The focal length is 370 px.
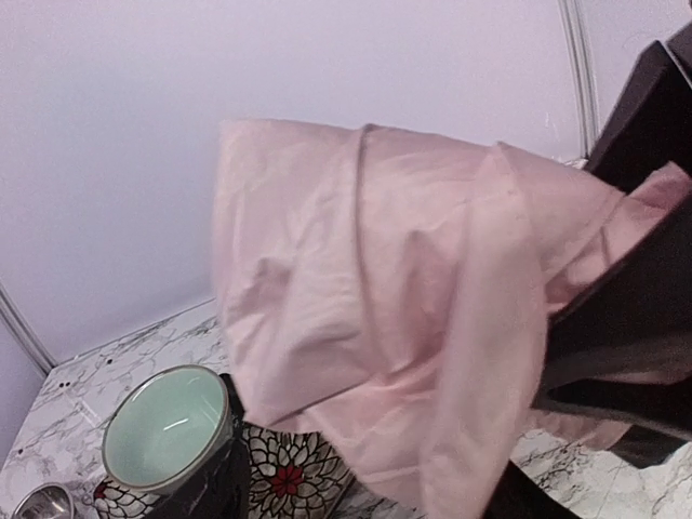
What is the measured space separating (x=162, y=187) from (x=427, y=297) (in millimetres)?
543

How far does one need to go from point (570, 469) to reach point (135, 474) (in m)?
0.302

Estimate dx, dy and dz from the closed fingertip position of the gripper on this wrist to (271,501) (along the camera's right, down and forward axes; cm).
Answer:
(-5.9, 11.4, 12.8)

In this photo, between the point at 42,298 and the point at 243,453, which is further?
the point at 42,298

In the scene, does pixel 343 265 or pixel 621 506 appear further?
pixel 621 506

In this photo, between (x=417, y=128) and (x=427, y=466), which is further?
(x=417, y=128)

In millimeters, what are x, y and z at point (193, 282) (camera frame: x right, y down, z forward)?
(-266, 26, 570)

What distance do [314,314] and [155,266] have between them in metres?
0.570

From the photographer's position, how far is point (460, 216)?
62mm

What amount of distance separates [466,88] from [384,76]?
0.148 meters

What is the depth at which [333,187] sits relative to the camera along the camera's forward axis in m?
0.071

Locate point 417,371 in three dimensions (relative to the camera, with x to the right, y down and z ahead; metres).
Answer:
(0.014, 0.022, 0.073)

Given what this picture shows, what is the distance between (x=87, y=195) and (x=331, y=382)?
1.935 ft

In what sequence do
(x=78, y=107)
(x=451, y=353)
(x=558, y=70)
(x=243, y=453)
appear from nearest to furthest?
(x=451, y=353) < (x=243, y=453) < (x=78, y=107) < (x=558, y=70)

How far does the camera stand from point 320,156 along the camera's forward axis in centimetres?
7.5

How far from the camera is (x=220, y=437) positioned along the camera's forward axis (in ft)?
0.720

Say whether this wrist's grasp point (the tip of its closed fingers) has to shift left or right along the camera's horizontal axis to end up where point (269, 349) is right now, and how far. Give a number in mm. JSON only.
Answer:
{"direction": "left", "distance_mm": 19}

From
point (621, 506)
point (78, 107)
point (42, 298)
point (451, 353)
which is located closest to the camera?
point (451, 353)

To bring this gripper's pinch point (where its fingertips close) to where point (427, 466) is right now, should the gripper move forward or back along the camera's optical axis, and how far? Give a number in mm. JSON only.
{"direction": "back", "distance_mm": 29}

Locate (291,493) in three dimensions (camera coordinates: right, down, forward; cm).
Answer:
(-4.4, 16.0, 22.2)

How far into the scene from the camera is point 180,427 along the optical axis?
0.266 m

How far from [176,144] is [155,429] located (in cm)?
40.0

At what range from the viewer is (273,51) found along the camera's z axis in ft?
1.511

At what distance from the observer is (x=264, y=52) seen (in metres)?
0.459

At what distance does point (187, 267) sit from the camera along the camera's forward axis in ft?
1.830

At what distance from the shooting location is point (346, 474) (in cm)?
21.6

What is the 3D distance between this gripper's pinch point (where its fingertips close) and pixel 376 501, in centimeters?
16.0
